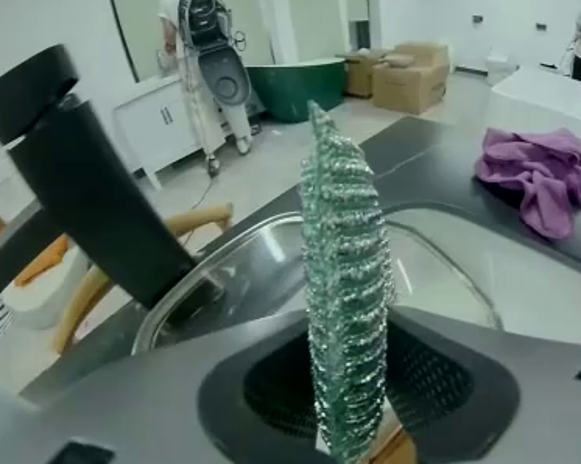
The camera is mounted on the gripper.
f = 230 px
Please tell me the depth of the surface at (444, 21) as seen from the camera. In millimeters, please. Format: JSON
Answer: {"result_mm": 2454}
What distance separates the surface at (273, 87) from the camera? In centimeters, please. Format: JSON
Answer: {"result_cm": 201.3}
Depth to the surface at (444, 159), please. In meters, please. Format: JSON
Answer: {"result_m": 0.237}
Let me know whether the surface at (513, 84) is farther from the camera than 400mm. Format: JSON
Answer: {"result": true}
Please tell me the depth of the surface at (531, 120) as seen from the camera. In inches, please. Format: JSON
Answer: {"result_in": 28.3}
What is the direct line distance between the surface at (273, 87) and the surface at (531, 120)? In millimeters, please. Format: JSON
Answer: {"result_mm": 2099}
